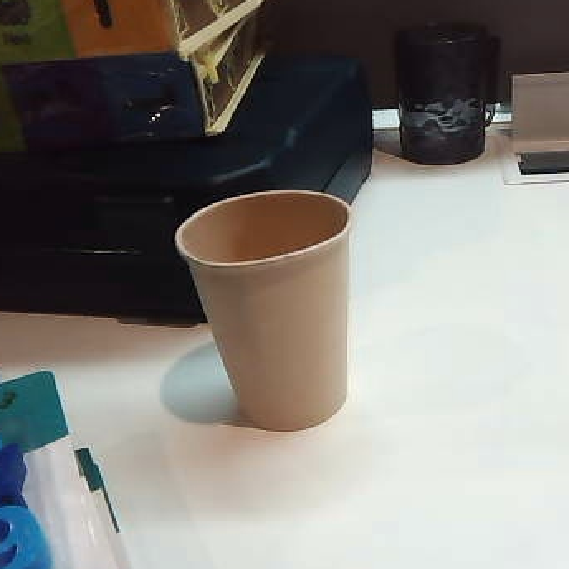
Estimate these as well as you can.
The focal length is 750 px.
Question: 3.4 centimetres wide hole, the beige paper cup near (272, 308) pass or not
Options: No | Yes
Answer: No

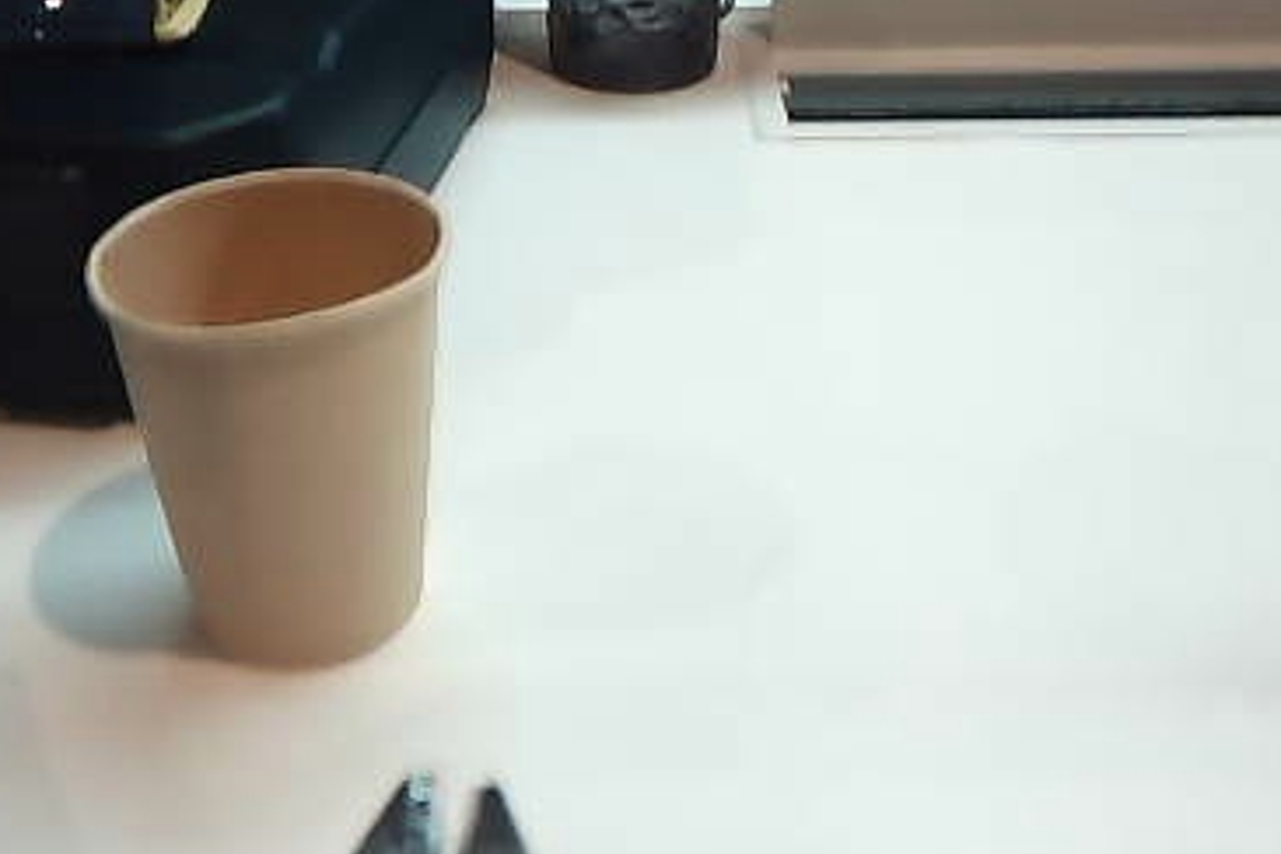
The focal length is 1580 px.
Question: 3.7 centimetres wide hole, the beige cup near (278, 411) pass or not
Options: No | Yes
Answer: No

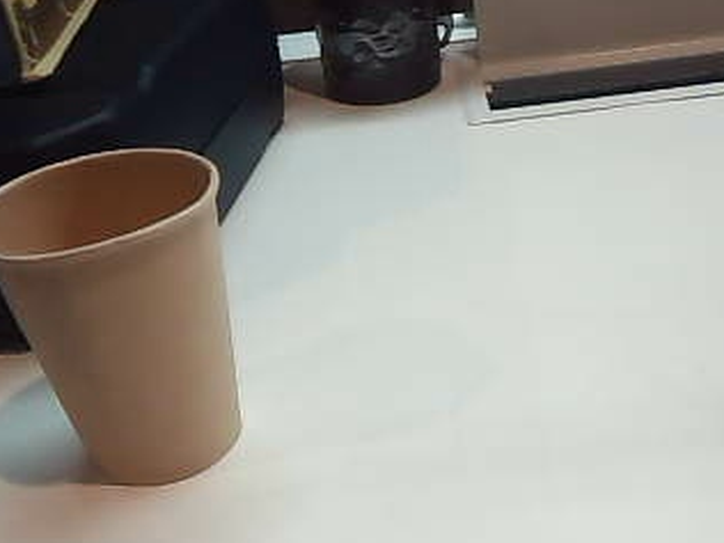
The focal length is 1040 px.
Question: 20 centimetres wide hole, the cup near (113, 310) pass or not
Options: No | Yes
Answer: Yes

